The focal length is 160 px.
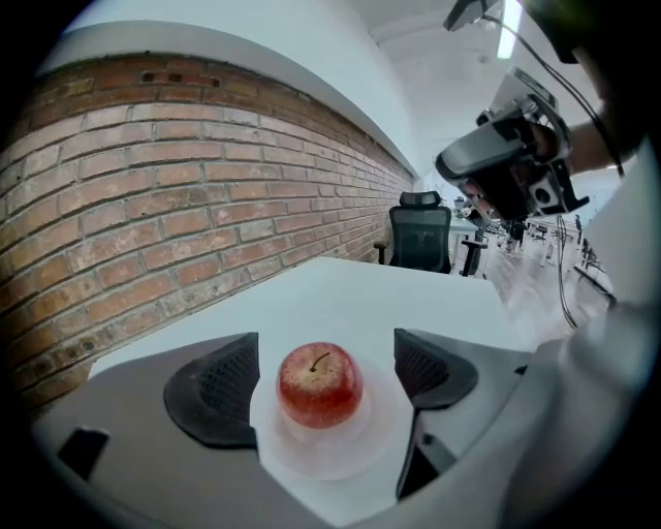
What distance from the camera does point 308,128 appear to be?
0.506m

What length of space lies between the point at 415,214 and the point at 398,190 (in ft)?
1.940

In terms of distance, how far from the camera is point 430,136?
2.074 meters

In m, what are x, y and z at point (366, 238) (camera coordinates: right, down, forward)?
(0.238, -0.161, 1.001)

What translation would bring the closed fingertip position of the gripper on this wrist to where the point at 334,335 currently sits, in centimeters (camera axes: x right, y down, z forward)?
(-0.1, 6.8, 13.6)

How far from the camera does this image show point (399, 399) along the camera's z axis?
132 mm

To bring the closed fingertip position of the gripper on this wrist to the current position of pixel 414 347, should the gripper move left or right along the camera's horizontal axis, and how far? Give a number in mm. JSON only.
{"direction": "right", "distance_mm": 32}

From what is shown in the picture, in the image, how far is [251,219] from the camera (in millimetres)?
406

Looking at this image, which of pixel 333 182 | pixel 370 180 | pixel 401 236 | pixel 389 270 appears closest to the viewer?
pixel 389 270

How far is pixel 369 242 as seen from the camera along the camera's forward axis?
1.048 metres

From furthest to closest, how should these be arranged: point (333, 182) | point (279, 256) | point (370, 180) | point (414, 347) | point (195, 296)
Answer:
point (370, 180) > point (333, 182) > point (279, 256) > point (195, 296) > point (414, 347)

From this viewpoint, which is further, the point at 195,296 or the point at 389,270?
the point at 389,270

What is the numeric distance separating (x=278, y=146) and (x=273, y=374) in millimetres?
597

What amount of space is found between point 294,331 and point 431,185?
365.2cm

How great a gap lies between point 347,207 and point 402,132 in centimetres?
120.6

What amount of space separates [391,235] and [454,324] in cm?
128.0

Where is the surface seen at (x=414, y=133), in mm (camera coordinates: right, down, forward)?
(1268, -1933, 1766)

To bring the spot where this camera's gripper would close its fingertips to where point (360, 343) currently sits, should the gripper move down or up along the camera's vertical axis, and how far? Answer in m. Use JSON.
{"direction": "down", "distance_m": 0.070}

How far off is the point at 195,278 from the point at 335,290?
34.2 cm

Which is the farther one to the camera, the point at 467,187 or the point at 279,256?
the point at 279,256

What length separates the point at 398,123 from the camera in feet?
3.483

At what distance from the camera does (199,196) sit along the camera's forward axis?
0.289 m

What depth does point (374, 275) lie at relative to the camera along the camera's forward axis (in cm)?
42.8

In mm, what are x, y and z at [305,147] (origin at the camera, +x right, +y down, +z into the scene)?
(-94, -441, 512)

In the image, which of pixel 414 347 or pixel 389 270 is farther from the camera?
pixel 389 270

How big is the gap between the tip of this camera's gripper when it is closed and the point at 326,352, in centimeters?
2.8

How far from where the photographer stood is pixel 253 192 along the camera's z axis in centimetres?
39.7
